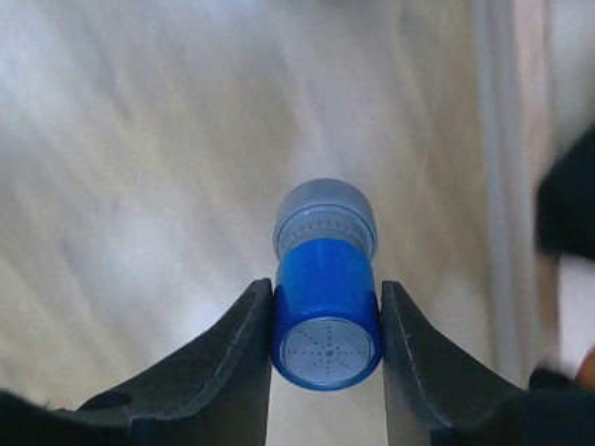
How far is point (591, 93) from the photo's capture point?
0.297m

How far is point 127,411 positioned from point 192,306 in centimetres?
25.3

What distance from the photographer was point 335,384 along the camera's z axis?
5.20 inches

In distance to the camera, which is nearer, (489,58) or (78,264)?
(489,58)

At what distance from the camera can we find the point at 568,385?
0.223m

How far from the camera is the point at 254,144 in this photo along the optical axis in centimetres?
29.8

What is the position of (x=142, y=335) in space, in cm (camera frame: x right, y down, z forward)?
(-8.6, 6.3, 32.3)

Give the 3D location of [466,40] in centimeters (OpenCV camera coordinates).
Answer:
(9.1, -9.8, 29.0)

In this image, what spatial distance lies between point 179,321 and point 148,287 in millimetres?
26

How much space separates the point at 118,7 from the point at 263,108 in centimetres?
8.3

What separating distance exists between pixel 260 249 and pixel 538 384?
159mm

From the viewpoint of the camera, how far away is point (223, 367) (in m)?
0.091

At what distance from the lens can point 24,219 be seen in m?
0.301

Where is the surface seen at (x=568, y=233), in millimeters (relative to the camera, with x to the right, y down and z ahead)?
(120, 5, 237)

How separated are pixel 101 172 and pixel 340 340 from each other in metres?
0.210

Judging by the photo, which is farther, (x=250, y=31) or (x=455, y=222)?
(x=455, y=222)

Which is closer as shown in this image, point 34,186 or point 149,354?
point 34,186

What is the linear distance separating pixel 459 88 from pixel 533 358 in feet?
0.496

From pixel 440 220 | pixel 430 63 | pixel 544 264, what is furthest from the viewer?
pixel 440 220

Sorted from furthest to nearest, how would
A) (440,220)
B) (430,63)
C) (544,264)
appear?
(440,220) → (430,63) → (544,264)

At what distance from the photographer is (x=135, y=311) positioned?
31.9 centimetres

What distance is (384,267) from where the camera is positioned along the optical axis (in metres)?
0.322

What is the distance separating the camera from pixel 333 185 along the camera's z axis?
0.167 m
